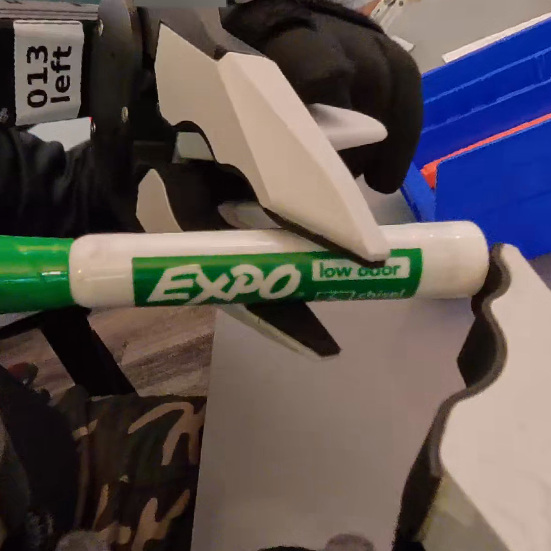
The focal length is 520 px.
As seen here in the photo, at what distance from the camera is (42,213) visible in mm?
390

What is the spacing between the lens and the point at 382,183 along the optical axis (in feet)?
0.71

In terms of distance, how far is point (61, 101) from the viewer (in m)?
0.20

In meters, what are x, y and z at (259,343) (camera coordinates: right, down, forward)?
(-0.017, 0.058, 0.437)

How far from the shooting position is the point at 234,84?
0.13 metres

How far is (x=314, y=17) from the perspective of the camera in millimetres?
187

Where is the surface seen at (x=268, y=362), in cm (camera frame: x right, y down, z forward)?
(-0.9, 6.9, 41.1)

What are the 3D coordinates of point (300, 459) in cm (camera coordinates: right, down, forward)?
(1.2, 11.3, 32.1)

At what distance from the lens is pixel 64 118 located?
0.686 feet

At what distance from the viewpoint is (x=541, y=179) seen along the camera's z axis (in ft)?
1.15

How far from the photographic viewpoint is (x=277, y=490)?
306mm

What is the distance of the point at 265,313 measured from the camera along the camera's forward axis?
126 millimetres
